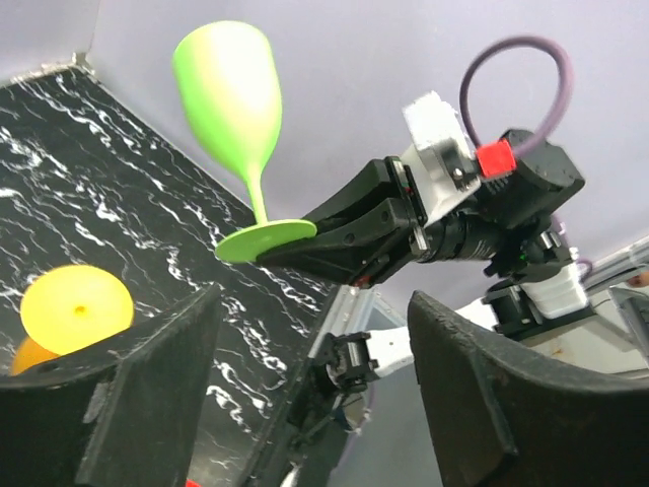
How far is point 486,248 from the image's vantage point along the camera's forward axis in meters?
0.338

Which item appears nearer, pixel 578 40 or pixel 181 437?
pixel 181 437

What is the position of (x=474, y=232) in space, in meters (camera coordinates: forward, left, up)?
(0.324, -0.128, 0.011)

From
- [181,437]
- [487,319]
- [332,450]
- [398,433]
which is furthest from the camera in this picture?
[398,433]

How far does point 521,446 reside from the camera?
6.6 cm

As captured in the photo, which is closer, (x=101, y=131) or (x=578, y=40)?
(x=578, y=40)

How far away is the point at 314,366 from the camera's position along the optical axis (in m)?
0.700

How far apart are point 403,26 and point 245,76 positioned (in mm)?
411

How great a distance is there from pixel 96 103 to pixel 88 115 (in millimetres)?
41

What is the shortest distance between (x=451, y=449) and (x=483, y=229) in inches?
10.22

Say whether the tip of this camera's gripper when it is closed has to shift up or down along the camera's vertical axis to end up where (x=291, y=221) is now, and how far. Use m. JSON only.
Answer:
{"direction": "up", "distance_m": 0.036}

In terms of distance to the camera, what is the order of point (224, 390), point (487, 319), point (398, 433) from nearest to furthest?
point (487, 319) < point (224, 390) < point (398, 433)

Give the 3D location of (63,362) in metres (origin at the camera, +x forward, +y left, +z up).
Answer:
(0.078, 0.050, -0.023)

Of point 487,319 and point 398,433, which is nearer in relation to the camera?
point 487,319

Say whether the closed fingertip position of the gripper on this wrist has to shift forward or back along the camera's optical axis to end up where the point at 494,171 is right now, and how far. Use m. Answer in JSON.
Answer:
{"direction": "forward", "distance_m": 0.084}

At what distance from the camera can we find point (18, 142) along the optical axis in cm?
64.2

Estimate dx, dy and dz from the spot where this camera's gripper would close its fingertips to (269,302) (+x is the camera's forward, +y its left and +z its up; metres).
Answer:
(0.602, 0.089, -0.088)

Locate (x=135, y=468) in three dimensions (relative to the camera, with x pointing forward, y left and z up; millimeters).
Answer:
(82, 38, -46)

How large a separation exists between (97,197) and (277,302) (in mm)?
364

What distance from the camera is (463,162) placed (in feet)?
0.770

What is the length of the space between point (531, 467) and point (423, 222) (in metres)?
0.217

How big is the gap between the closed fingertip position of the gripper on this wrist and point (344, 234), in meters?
0.145

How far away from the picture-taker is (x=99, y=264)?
0.608m

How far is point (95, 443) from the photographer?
67mm

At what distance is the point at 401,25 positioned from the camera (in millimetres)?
595

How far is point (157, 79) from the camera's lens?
816 mm

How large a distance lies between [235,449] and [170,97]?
681 mm
